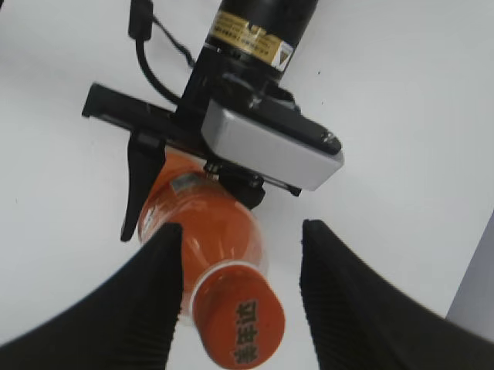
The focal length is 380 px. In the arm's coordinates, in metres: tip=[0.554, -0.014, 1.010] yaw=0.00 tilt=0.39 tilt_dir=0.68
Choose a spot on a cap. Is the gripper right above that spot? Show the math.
Cap: pixel (238, 315)
Going straight down, the gripper lands at: (175, 172)
Gap right in the picture ~ -0.005 m, after correcting for the viewing angle (in raw pixels, the point is right of the landing spot)
Gap up in the picture ~ -0.016 m
Picture right, in the arm's axes = (cos(yaw), sin(yaw)) = (cos(0.00), sin(0.00)) = (1.000, 0.000)
Picture up, in the arm's axes = (-sin(yaw), cos(yaw)) = (0.000, 1.000)
Move = gap right * picture right + gap up * picture up = -0.005 * (1.000, 0.000) + (-0.016) * (0.000, 1.000) = (-0.005, -0.016) m
Target = tip + move = (0.554, -0.014) + (-0.005, -0.016) = (0.549, -0.030) m
Length of the move = sqrt((-0.005)**2 + (-0.016)**2) = 0.017 m
Lined up (within 0.02 m)? 0.017 < 0.02, so yes
